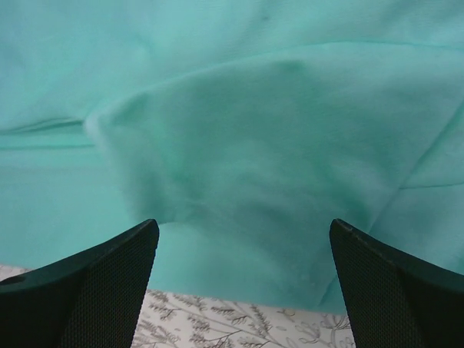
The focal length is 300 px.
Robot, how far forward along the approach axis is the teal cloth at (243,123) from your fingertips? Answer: 2.0 inches.
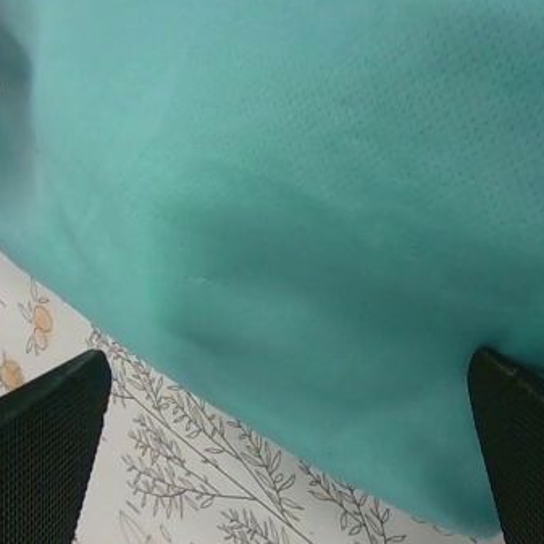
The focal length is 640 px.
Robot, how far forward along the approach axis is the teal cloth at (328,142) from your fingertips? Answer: 0.9 inches.
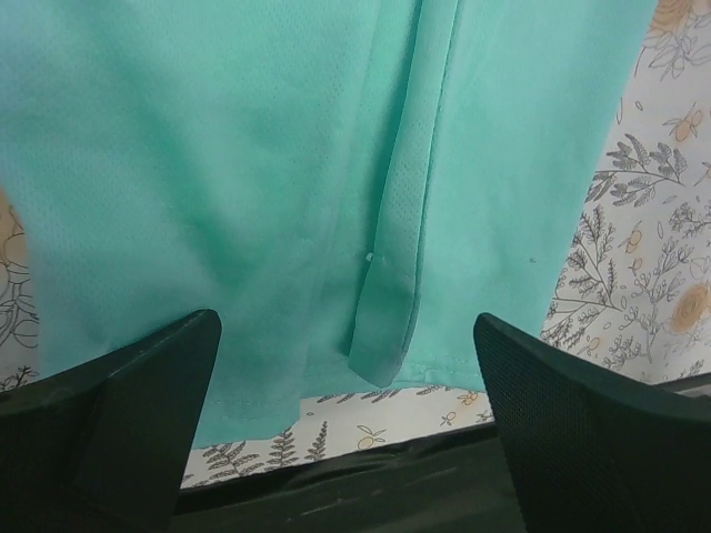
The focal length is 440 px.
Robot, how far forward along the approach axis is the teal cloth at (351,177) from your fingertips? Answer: 1.8 inches.
